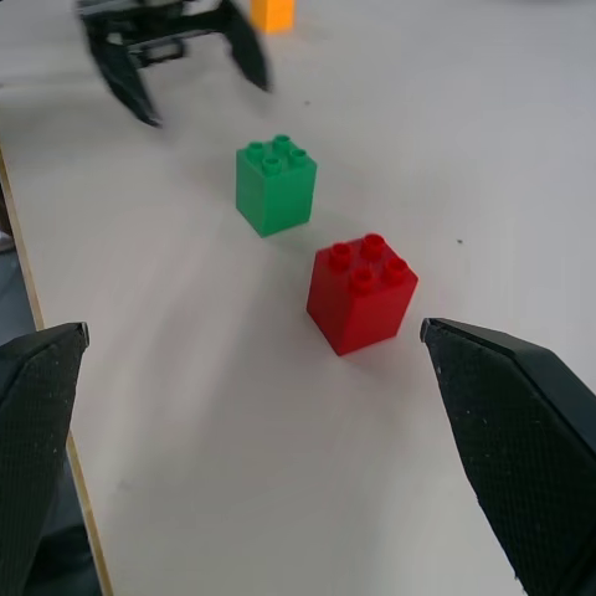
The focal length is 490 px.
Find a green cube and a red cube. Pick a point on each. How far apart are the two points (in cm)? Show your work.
Green cube: at (276, 173), depth: about 24.0 cm
Red cube: at (361, 284), depth: about 18.5 cm
Offset in the image plane: about 6.2 cm
Depth offset = 24.0 - 18.5 = 5.5 cm
Straight-line distance = sqrt(offset in the image plane^2 + depth offset^2) = sqrt(6.2^2 + 5.5^2) = 8.3 cm
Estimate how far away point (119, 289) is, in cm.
23.7
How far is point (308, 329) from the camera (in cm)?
22.1
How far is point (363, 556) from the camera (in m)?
0.156
